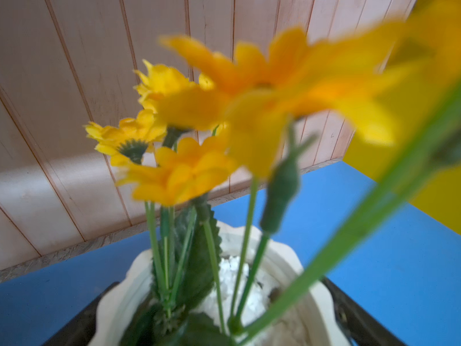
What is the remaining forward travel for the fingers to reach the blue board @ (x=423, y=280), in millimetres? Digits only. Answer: 39
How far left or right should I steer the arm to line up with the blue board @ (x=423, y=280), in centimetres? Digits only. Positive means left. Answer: -16.1
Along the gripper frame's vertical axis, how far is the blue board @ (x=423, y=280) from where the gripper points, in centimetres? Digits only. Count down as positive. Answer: 4.8
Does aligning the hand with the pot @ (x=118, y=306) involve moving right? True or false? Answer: False.
